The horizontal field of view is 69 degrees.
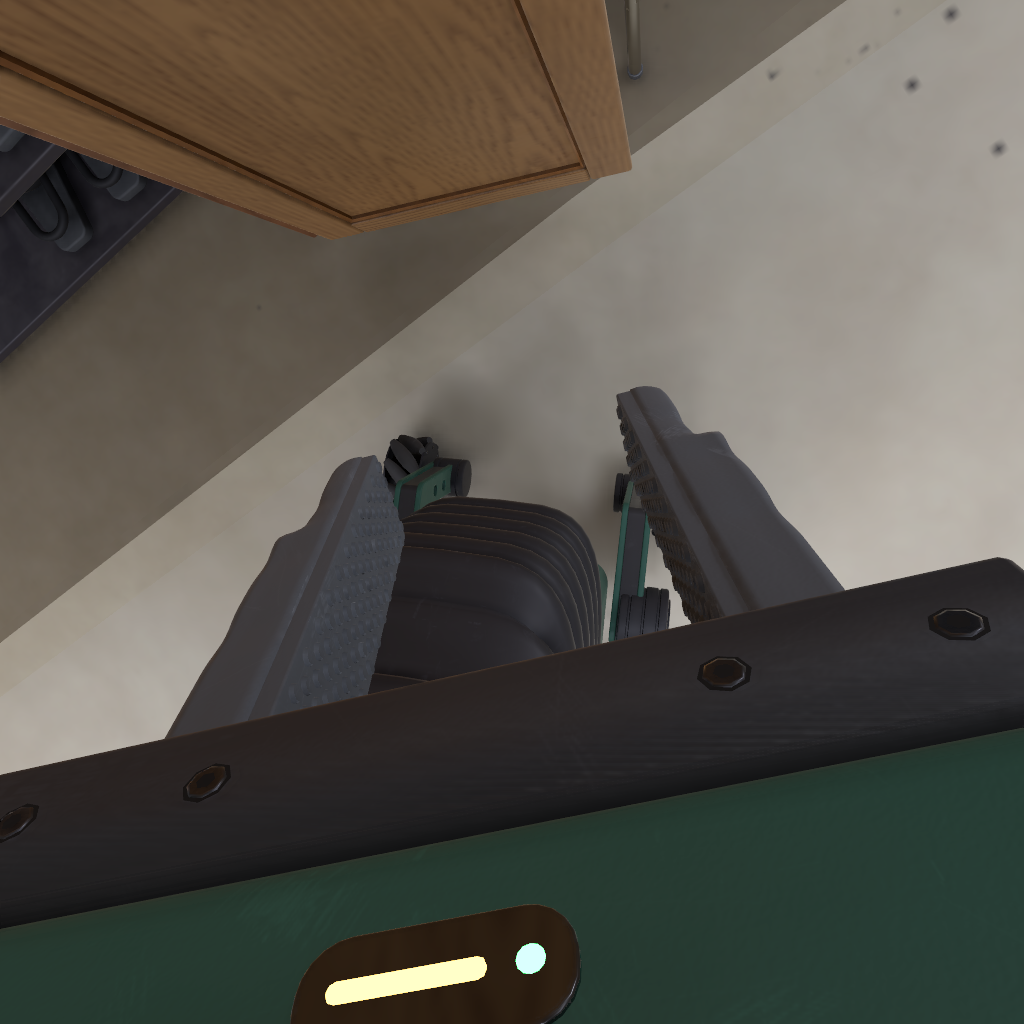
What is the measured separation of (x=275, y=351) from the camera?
1.237 metres

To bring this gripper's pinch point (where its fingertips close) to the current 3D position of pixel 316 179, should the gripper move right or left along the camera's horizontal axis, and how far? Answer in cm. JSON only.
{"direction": "left", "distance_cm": 21.6}

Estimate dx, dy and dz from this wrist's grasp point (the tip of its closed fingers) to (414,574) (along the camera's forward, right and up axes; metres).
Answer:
(0.420, -0.078, -0.062)

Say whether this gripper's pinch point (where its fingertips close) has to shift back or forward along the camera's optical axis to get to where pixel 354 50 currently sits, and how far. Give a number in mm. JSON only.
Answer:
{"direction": "forward", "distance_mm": 368}

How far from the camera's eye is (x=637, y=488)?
0.561 feet

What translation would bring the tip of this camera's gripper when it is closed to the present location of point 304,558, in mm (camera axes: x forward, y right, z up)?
(-48, -37, -20)

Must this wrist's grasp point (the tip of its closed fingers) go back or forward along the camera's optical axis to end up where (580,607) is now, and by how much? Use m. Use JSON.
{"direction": "forward", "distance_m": 0.505}

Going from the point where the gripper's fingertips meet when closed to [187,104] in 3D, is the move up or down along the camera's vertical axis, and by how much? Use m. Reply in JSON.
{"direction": "up", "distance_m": 0.314}

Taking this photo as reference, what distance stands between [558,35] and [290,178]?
14.63 inches

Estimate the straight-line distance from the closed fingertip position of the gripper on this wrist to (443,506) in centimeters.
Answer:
62.4

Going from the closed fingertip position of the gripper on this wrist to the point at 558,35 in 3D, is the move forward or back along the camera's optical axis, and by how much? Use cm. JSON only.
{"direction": "forward", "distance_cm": 37.8}

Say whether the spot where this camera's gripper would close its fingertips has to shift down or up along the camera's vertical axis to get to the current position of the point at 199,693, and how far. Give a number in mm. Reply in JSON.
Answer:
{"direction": "down", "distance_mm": 37}

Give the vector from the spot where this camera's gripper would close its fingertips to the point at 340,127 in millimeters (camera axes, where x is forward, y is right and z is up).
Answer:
(509, -158, 348)

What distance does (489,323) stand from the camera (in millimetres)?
1168

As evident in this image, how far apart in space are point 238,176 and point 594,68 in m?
0.368

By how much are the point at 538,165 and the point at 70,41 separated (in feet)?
1.830

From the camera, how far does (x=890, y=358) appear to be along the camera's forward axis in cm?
106.6

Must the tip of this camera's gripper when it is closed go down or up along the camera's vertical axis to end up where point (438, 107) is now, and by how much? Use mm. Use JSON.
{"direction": "up", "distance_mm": 362}

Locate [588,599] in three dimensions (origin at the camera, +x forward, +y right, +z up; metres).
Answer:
(0.740, 0.076, -0.087)

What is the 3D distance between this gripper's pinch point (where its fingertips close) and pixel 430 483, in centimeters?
86.1
